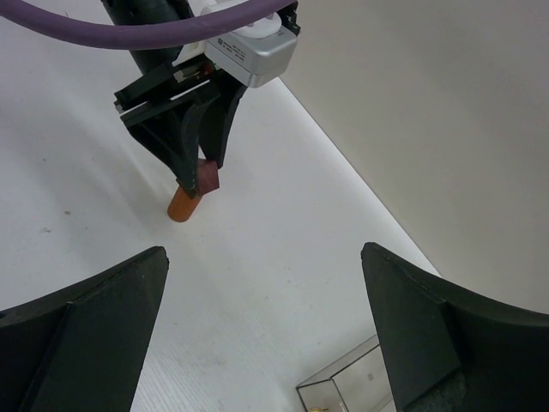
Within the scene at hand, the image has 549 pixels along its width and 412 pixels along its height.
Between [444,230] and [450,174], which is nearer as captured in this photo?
[450,174]

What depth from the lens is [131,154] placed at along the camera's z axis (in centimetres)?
42.7

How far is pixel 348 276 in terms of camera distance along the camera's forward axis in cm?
50.6

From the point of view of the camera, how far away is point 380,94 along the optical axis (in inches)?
23.18

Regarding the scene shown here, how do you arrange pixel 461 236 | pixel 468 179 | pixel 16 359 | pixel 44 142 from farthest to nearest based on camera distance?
1. pixel 461 236
2. pixel 468 179
3. pixel 44 142
4. pixel 16 359

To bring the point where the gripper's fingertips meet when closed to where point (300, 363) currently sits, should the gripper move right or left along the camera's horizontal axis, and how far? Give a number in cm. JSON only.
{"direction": "right", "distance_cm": 3.4}

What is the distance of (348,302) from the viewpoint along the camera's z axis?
479 millimetres

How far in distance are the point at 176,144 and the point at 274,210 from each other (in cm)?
23.8

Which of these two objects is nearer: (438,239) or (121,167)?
(121,167)

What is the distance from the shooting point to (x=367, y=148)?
64.0 cm

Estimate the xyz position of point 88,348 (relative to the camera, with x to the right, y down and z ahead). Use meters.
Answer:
(-0.049, 0.037, 0.087)

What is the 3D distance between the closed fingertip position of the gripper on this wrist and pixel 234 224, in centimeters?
30.7

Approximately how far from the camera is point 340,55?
610 mm

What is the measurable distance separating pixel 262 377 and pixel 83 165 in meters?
0.311

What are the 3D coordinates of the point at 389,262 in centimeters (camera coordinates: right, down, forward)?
(3.9, 1.8, 11.6)

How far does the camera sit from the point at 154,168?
1.422 ft

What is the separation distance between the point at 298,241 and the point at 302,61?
0.379 meters

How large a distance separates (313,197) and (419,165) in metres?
0.197

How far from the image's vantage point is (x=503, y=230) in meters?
0.534

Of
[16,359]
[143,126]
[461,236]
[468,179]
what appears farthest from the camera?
[461,236]

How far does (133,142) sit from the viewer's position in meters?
0.438

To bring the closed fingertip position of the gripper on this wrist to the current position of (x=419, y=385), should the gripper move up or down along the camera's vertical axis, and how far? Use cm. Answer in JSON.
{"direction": "down", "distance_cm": 2.9}

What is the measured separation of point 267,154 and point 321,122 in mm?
187

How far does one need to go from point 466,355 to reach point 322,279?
0.417 m

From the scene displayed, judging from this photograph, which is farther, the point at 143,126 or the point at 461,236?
the point at 461,236

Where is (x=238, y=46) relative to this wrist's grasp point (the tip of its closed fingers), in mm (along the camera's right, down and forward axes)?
(-16, -110, 41)

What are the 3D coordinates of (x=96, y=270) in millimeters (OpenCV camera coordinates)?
(-179, 62, 335)
